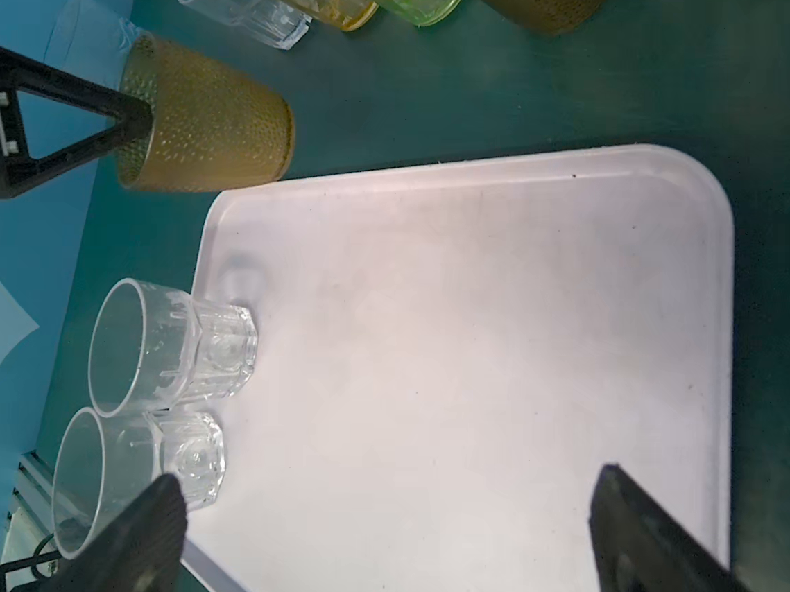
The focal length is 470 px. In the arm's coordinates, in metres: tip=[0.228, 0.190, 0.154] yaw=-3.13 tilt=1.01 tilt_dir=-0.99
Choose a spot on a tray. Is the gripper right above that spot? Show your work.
Tray: pixel (491, 310)
Spot straight below the gripper: (589, 442)
Error right in the image: about -0.038 m
Error up in the image: about 0.056 m
Image right, in the arm's axes = (cos(yaw), sin(yaw)) = (cos(-3.13), sin(-3.13)) = (-1.000, -0.012)
Image up, in the arm's axes = (-sin(yaw), cos(yaw)) = (0.012, -1.000)
Move = error right * image right + error up * image up = -0.038 * (-1.000, -0.012) + 0.056 * (0.012, -1.000) = (0.039, -0.056) m
Goal = tip + move = (0.228, 0.190) + (0.039, -0.056) = (0.267, 0.134) m
Distance to move = sqrt(0.039^2 + (-0.056)^2) = 0.068 m
Lined up (within 0.02 m)? 0.068 >= 0.02, so no
